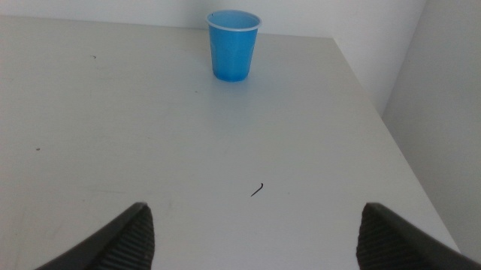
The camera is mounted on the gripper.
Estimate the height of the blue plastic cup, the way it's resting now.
It stands 7.6cm high.
